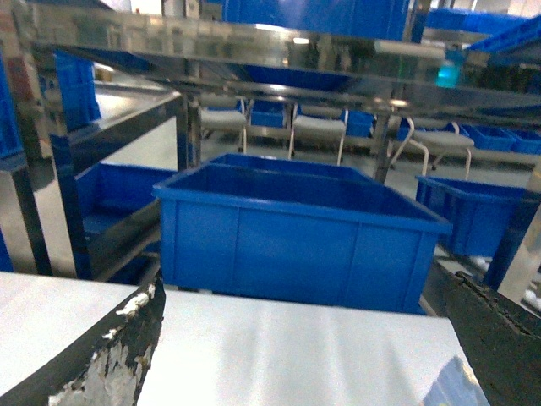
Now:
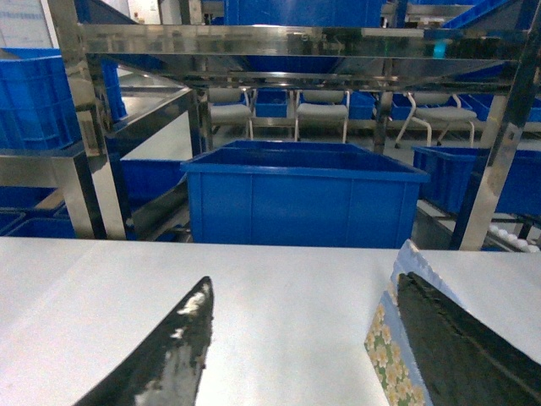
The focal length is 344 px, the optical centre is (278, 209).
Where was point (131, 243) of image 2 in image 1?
[80, 283]
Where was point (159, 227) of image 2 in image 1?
[129, 251]
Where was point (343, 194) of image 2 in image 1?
[348, 239]
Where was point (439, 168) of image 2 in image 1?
[446, 204]
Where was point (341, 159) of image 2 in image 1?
[342, 187]
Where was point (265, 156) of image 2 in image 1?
[256, 177]
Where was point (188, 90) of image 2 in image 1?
[178, 94]
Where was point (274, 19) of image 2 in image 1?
[280, 23]
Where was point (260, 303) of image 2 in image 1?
[236, 389]
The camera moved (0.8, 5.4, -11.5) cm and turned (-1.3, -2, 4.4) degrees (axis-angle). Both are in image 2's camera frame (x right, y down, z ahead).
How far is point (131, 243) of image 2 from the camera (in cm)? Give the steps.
In image 1: (80, 283)
Lens distortion: small
With the camera's turn undone = (80, 283) rotated by (1.3, 2, -4.4) degrees = (102, 288)
Parallax in y = 288 - 243 = 45 px
Pixels from centre = 288 - 209 = 79 px
Depth = (focal length * move down - pixels from centre * move ahead) / parallax = (344 * 5.4 - 79 * (-11.5)) / 45 = (1857.6 - (-908.5)) / 45 = 2766.1 / 45 = 61.5 cm
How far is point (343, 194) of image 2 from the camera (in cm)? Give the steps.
In image 1: (348, 239)
Lens distortion: small
With the camera's turn undone = (348, 239) rotated by (1.3, 2, -4.4) degrees = (362, 225)
Parallax in y = 225 - 194 = 31 px
Pixels from centre = 225 - 209 = 16 px
Depth = (focal length * move down - pixels from centre * move ahead) / parallax = (344 * 5.4 - 16 * (-11.5)) / 31 = (1857.6 - (-184)) / 31 = 2041.6 / 31 = 65.9 cm
